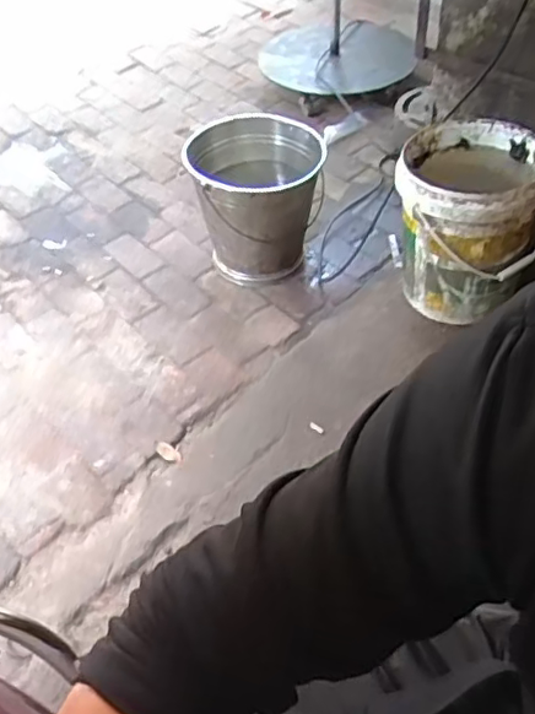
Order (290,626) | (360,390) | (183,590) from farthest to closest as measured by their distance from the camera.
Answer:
1. (360,390)
2. (183,590)
3. (290,626)

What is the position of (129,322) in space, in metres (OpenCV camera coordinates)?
(-0.343, -0.087, 1.724)

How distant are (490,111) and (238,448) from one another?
2.980 feet

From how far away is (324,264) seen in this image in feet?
6.027

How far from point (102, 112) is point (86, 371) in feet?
4.166

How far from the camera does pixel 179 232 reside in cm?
195.2

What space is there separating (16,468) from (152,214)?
908mm

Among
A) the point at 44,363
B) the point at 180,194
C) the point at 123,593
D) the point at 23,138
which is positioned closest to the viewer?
the point at 123,593

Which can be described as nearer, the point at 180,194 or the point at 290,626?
the point at 290,626

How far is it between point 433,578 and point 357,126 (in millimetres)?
2131

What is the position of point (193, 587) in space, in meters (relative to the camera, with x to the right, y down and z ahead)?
(-0.037, 0.114, 0.343)

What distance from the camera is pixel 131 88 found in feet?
8.803

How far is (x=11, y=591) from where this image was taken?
125.8cm

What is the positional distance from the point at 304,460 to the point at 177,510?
0.869 feet

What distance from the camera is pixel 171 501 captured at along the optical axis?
1.364 m

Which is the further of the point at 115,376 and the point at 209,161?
the point at 209,161

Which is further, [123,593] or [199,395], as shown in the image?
[199,395]

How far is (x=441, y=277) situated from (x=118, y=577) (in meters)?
0.898

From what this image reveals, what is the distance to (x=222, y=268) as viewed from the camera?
71.74 inches

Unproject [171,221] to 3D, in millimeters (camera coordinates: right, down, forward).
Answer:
(-279, -392, 2010)

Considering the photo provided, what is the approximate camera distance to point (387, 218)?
1928 millimetres

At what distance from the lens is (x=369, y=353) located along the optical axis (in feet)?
5.170

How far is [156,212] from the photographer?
2056mm
